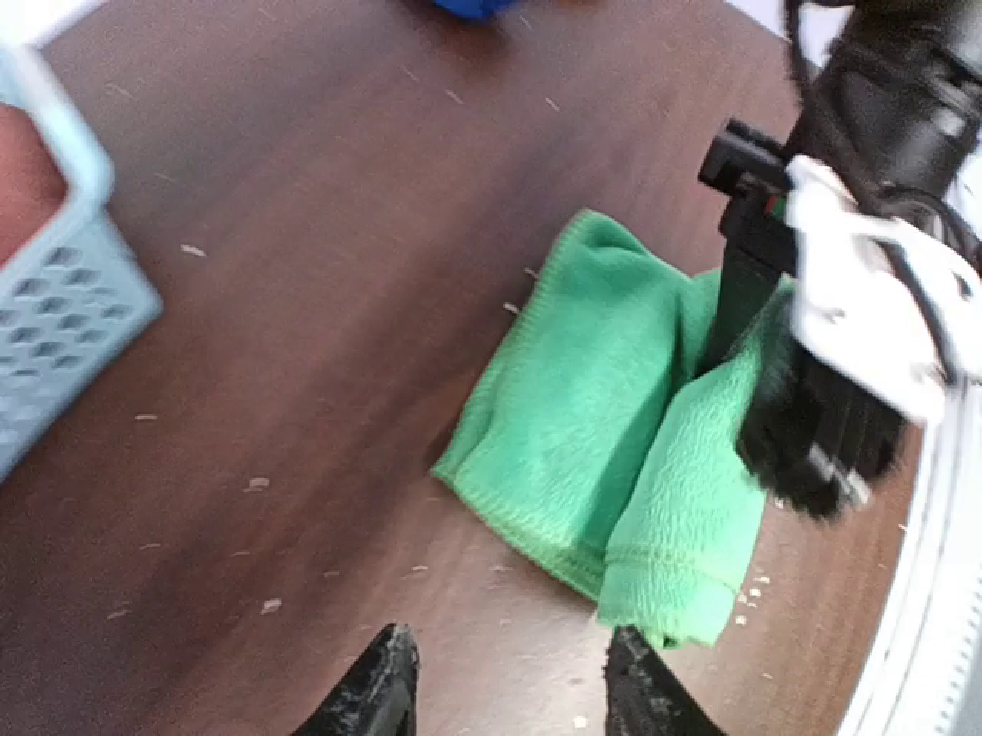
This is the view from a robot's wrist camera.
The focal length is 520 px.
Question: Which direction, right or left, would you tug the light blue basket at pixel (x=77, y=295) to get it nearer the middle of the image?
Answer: Right.

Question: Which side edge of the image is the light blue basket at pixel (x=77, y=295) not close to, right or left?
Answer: Right.

